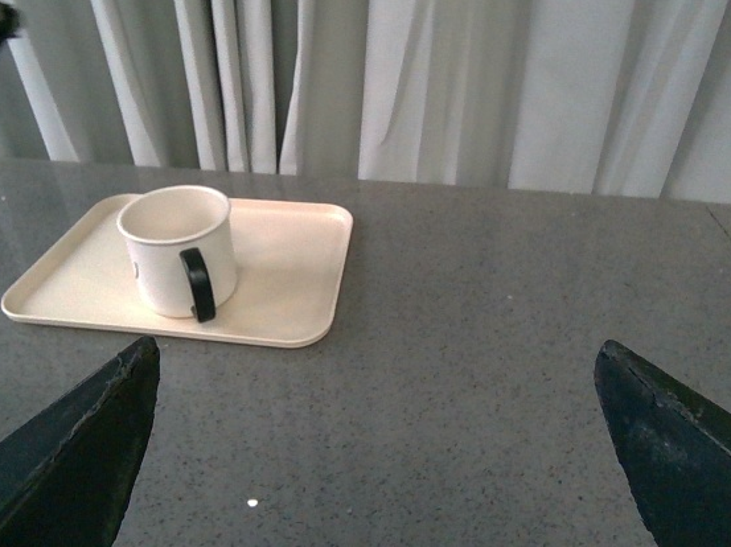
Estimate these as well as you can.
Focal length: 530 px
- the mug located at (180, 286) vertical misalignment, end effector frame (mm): 186 down
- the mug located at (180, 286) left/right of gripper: left
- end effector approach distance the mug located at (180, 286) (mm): 283
